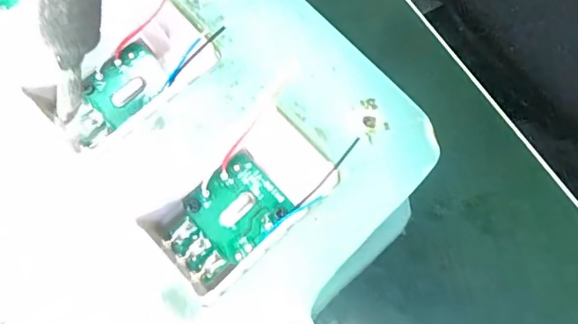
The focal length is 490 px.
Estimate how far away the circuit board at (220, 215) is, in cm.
8.9
